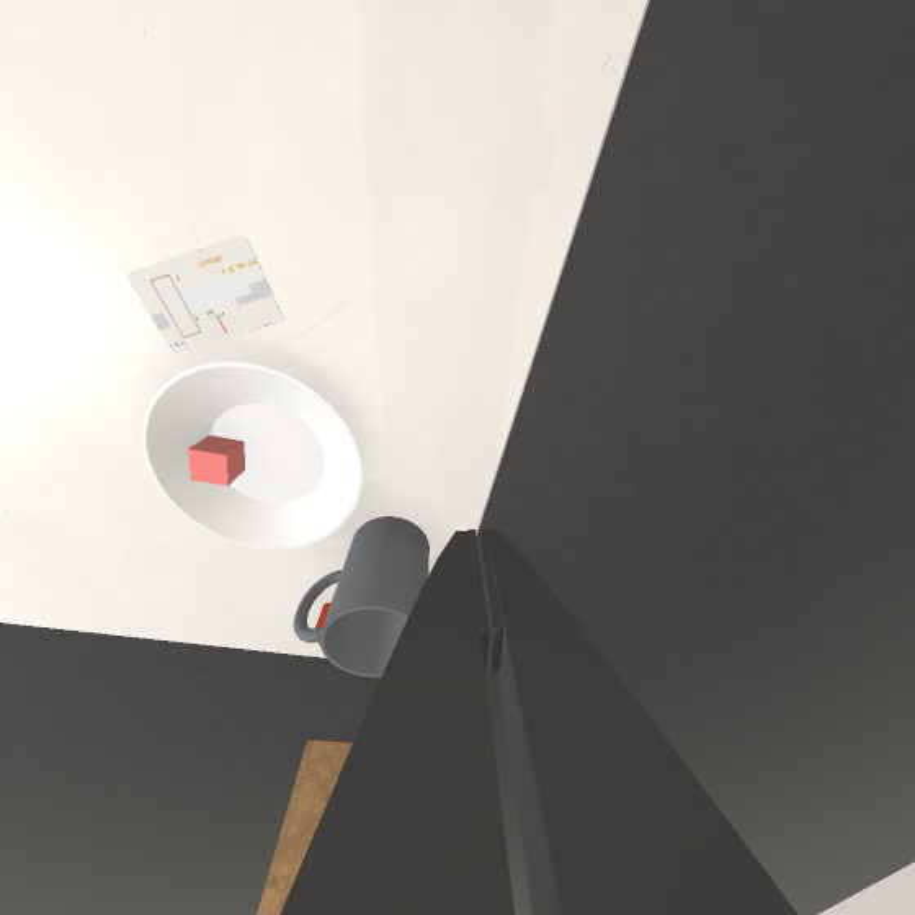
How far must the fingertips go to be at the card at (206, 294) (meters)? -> about 0.261 meters
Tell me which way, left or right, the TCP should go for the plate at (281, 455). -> left
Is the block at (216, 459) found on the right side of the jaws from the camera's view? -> no
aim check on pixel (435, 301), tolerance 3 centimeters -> no
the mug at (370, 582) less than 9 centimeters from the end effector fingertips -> no
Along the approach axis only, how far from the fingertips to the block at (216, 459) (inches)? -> about 6.3 inches
